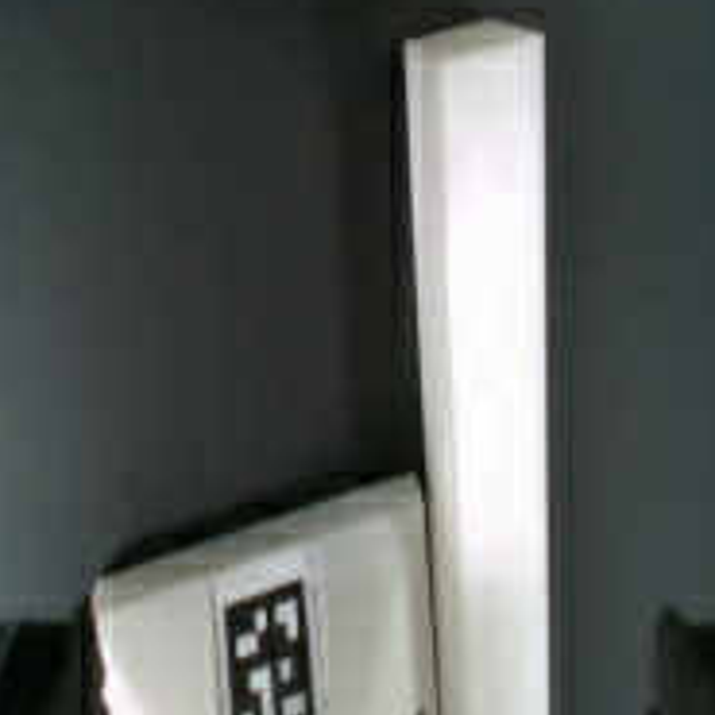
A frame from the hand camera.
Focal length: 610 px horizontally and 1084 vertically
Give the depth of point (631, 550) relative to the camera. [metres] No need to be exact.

0.19 metres.

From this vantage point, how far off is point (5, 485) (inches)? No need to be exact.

6 inches.

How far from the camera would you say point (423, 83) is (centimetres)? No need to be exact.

13 centimetres.

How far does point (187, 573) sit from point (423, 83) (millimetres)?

89 millimetres.

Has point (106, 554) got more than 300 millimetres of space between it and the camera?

Nope.

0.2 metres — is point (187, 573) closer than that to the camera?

Yep.

